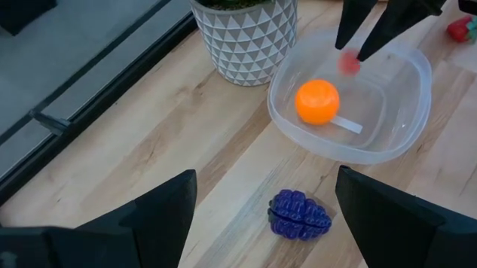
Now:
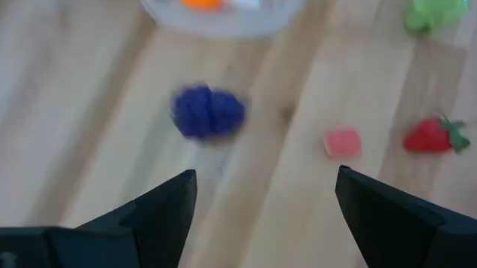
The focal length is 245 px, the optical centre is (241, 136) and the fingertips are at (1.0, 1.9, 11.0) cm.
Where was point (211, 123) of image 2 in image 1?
[301, 228]
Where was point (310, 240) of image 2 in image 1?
out of view
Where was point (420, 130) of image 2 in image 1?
out of view
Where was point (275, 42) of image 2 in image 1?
[367, 170]
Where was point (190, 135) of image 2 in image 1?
[279, 233]
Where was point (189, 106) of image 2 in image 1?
[286, 206]
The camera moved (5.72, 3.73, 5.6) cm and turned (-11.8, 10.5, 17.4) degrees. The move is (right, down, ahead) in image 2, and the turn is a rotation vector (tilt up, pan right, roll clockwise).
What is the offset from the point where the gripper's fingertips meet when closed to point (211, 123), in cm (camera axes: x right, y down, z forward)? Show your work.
Match in image 1: (301, 228)
Lens distortion: small
Without the rotation = (301, 228) rotated by (11.8, -10.5, -17.4) degrees = (269, 159)
Parallax in x = 269 - 211 = 58 px
Pixels from centre = 269 - 241 = 28 px
Depth = (focal length * move right - pixels from centre * move ahead) / parallax = (245 * 5.72 - 28 * 5.6) / 58 = (1401.4 - 156.8) / 58 = 1244.6 / 58 = 21.5 cm
Right of the camera = (x - centre x) * depth / focal length = (211 - 241) * 21.5 / 245 = -2.6 cm
Down from the camera = (y - centre y) * depth / focal length = (123 - 136) * 21.5 / 245 = -1.1 cm
From the fingertips = (right, down, depth) - fingertips = (-2.6, -1.1, 21.5) - (1.0, 1.9, 11.0) = (-3.6, -3.0, 10.5) cm
If I closed now, would that point be between the fingertips? no
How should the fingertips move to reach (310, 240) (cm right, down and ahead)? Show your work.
Match in image 1: out of view, so can't triangulate
Depth ≈ 21.3 cm
Right of the camera = (x - centre x) * depth / focal length = (310 - 241) * 21.3 / 245 = 6.0 cm
Down from the camera = (y - centre y) * depth / focal length = (240 - 136) * 21.3 / 245 = 9.0 cm
From the fingertips = (right, down, depth) - fingertips = (6.0, 9.0, 21.3) - (1.0, 1.9, 11.0) = (5.0, 7.1, 10.3) cm
If I closed now, would that point be between the fingertips? no
